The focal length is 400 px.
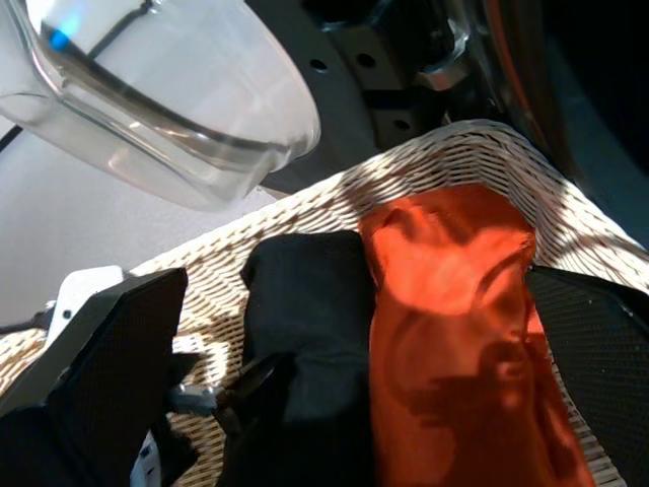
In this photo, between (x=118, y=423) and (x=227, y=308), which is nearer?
(x=118, y=423)

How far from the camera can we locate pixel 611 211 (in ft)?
0.638

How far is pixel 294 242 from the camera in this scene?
0.251m

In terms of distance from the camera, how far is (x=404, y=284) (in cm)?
22.5

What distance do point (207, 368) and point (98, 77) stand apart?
21.1cm

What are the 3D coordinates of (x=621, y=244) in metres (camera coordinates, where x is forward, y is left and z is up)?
(0.179, -0.136, -0.001)

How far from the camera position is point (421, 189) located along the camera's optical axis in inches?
10.02

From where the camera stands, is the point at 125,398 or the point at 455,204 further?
the point at 455,204

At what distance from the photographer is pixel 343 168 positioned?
312mm

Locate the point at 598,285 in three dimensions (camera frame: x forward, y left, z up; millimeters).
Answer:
(75, -53, -8)

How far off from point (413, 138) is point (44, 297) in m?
1.196

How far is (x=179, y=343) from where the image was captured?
0.981 feet

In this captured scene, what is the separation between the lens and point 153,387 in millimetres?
86

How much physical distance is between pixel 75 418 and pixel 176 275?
0.042 m

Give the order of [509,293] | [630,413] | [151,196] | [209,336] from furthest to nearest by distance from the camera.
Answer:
[151,196] → [209,336] → [509,293] → [630,413]

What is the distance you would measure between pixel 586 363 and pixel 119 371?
0.090m

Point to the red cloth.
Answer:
(456, 335)

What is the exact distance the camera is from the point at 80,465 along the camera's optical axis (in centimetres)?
6.4
